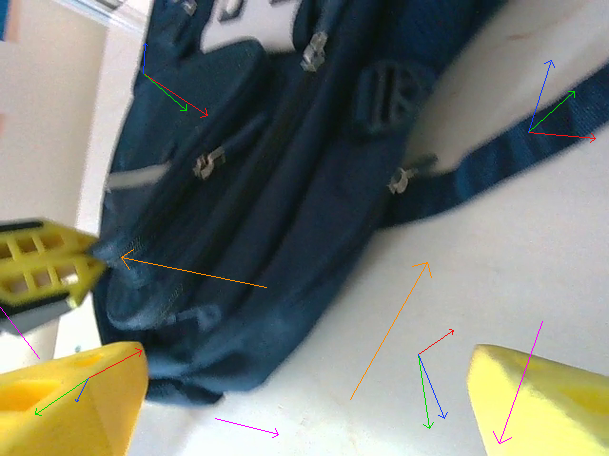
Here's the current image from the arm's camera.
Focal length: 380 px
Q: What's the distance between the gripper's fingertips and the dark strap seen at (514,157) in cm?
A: roughly 15.6 centimeters
